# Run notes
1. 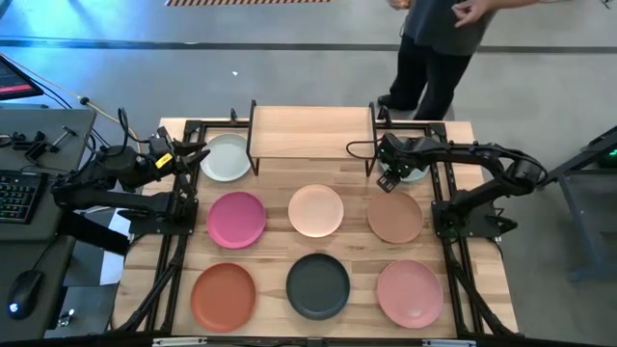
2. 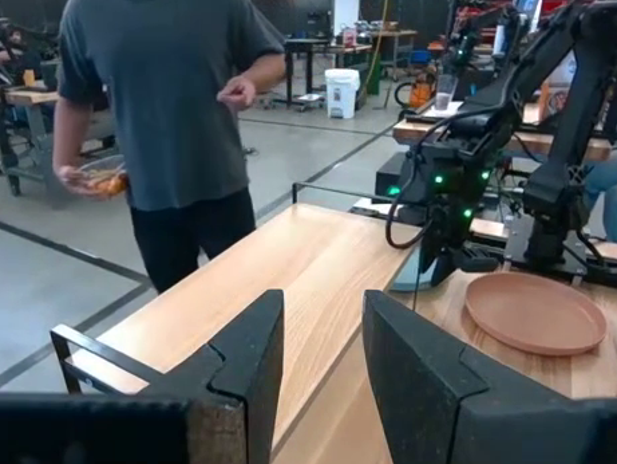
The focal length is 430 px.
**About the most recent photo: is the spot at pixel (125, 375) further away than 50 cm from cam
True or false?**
false

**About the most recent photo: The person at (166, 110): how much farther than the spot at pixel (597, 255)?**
Around 20.6 cm, I think.

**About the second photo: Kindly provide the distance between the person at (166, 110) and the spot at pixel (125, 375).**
Approximately 75.3 cm.

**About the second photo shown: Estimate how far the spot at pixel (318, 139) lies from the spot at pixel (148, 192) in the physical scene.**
Roughly 410.6 cm in a straight line.

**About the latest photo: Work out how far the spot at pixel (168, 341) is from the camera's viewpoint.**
Its depth is about 37.5 cm.

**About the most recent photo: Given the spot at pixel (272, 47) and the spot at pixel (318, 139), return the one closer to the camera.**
Closer: the spot at pixel (272, 47)

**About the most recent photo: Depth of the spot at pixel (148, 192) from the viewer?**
Estimated at 104.9 cm.

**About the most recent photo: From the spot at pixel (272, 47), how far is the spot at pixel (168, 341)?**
Around 82.6 cm, point to point.

